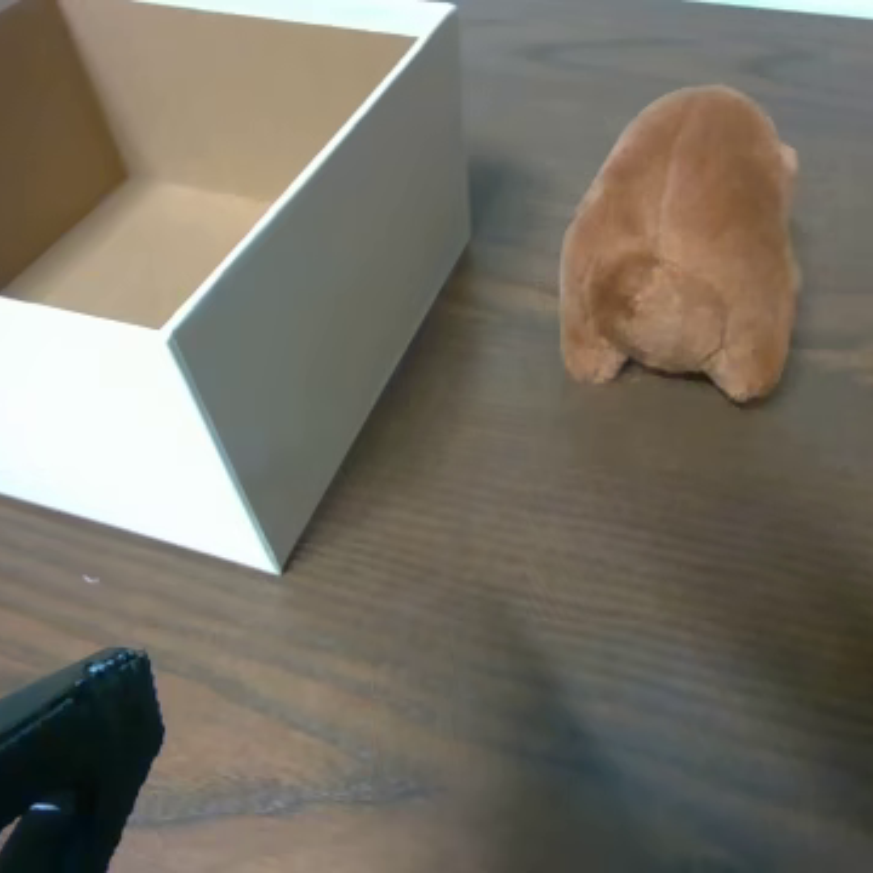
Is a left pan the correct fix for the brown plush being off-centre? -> no
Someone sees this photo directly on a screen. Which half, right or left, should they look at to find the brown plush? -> right
